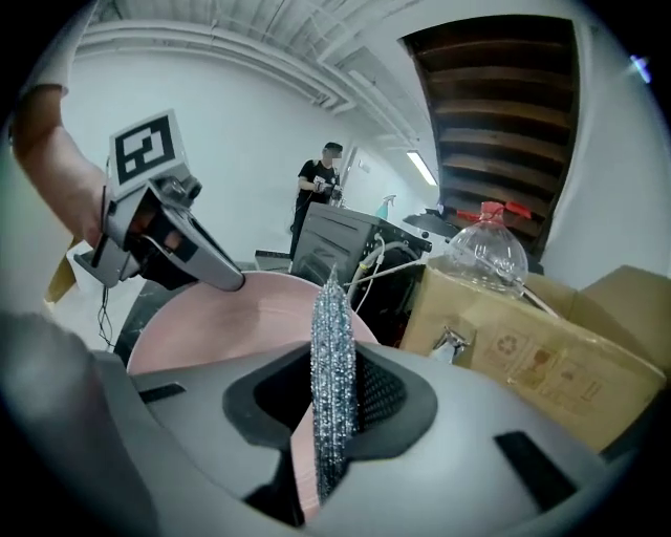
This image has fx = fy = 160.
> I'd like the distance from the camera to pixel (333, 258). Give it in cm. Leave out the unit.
70.2
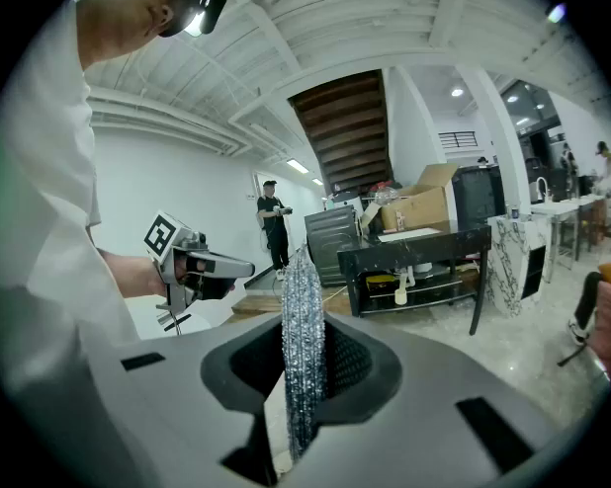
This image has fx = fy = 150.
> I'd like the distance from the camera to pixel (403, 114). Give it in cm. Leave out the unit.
133.8
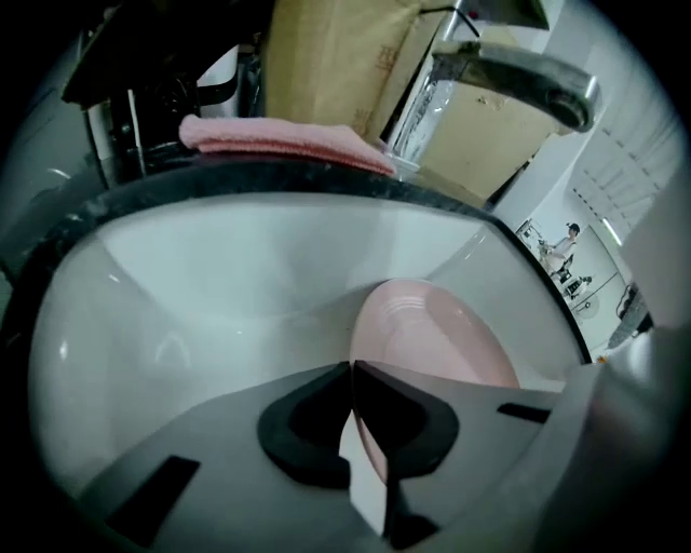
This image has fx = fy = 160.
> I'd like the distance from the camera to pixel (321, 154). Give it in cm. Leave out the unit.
6.4
